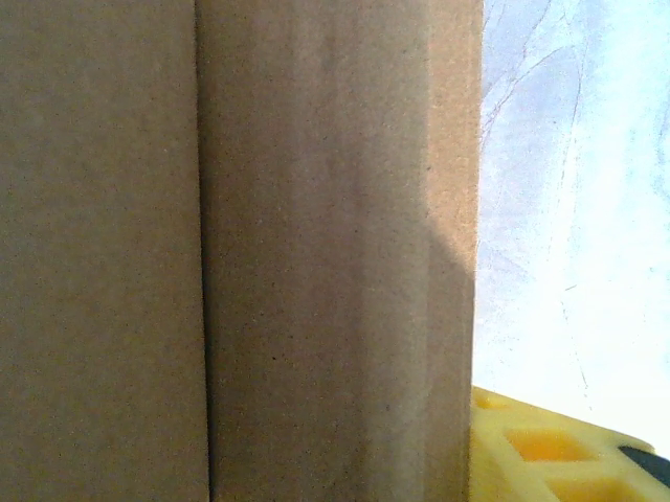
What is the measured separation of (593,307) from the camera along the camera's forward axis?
0.716 ft

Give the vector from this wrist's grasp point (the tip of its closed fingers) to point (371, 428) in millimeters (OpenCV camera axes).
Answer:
(5, -12, -38)

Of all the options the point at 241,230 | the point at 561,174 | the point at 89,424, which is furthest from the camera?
the point at 561,174

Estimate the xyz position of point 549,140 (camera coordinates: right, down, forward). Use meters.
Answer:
(0.117, -0.060, 0.217)

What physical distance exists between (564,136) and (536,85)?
0.031 meters

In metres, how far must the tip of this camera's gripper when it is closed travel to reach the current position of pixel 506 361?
0.163

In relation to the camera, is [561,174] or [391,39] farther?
[561,174]

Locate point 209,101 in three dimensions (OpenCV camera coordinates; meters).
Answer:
(-0.016, -0.021, 0.056)

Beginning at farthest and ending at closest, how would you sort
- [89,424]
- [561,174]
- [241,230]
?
[561,174], [241,230], [89,424]

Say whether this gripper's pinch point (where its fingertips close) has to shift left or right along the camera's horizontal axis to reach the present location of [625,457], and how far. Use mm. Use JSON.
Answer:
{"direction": "right", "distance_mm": 43}

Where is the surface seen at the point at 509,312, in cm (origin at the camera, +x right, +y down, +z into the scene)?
(9.7, 3.2, 22.1)

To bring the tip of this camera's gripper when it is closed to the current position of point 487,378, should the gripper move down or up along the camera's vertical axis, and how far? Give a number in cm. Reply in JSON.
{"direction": "down", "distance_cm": 3.4}

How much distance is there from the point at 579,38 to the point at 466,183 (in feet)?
0.715

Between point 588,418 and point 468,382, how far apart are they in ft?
0.691

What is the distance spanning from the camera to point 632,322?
21.7cm

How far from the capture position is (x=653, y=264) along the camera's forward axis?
0.215m

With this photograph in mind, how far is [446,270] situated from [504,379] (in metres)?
0.196

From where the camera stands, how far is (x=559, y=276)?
0.219 m

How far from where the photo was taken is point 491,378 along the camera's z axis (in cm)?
22.3

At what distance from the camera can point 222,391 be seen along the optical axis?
0.062 m

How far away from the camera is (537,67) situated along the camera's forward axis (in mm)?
216

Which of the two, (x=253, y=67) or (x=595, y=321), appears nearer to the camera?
(x=253, y=67)

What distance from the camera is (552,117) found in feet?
0.711

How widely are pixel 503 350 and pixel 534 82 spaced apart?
0.476ft

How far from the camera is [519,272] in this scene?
0.723ft

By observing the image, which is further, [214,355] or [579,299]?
[579,299]

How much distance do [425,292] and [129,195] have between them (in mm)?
37
